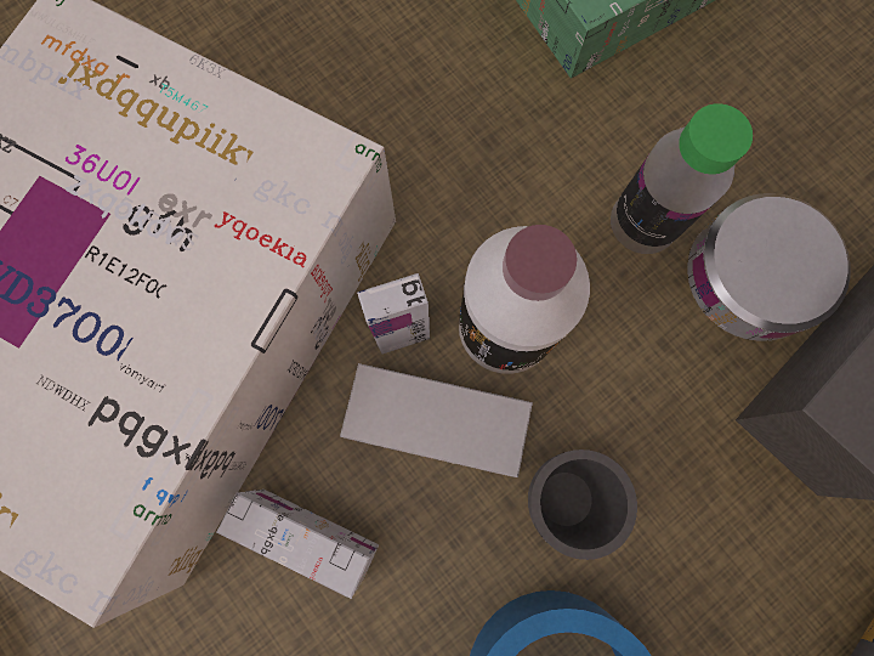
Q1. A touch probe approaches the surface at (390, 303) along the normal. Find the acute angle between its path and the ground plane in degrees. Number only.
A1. 90

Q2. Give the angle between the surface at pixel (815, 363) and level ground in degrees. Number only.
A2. 90

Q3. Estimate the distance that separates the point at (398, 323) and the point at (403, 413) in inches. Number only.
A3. 2

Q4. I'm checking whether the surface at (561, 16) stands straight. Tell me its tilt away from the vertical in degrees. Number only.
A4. 0

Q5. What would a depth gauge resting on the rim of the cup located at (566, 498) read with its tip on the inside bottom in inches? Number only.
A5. 2

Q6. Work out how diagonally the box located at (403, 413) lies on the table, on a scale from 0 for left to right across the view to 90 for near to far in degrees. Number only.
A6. 13

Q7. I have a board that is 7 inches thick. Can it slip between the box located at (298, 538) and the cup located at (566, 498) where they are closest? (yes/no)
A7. no

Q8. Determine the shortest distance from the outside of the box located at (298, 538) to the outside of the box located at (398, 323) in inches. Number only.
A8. 4

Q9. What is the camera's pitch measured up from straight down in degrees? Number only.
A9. 12

